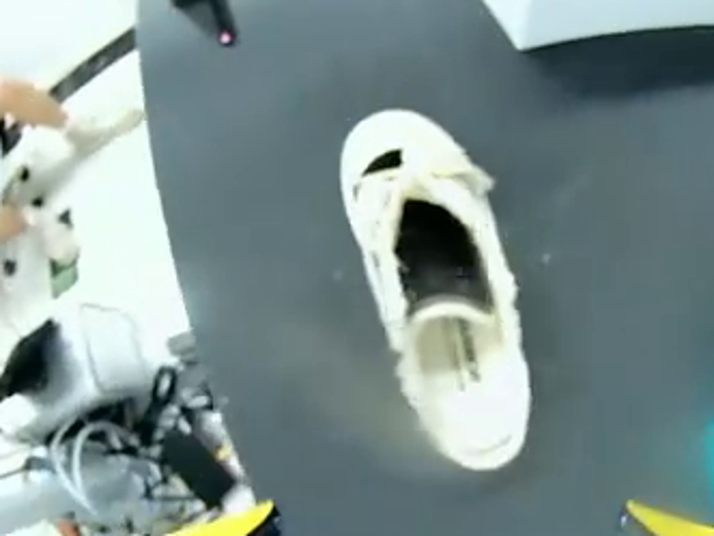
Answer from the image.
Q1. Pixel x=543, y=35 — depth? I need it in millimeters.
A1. 358

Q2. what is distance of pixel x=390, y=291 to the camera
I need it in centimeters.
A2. 26.3

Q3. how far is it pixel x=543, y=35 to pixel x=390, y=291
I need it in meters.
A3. 0.289

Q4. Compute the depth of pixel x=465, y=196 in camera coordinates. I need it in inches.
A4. 10.7

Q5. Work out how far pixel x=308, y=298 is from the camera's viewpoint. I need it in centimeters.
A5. 35.6

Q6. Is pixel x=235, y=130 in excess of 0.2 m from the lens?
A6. yes

